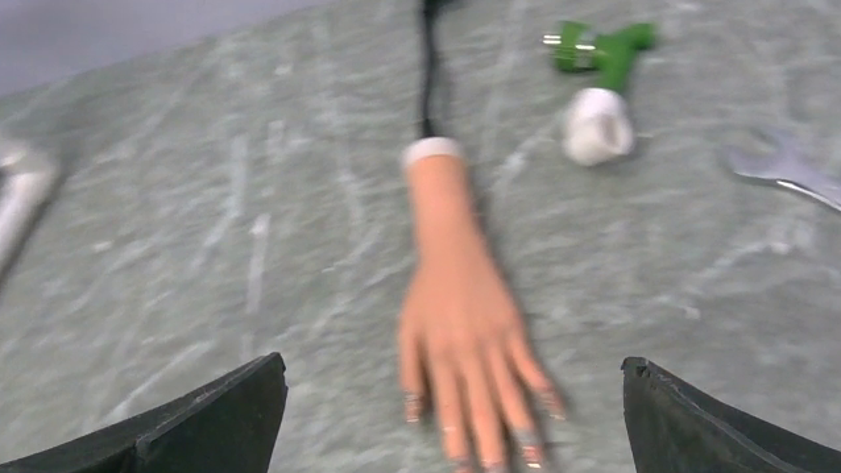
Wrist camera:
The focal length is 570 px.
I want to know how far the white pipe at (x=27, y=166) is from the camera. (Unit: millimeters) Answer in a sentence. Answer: Looking through the camera, the white pipe at (x=27, y=166) is about 583 mm away.
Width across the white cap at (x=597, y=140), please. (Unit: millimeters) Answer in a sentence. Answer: For the white cap at (x=597, y=140), the width is 50 mm.
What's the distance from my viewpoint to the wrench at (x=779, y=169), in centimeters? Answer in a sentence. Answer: Measured from the camera, the wrench at (x=779, y=169) is 40.0 cm away.
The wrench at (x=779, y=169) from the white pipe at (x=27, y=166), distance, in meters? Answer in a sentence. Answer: The distance from the wrench at (x=779, y=169) to the white pipe at (x=27, y=166) is 0.701 m.
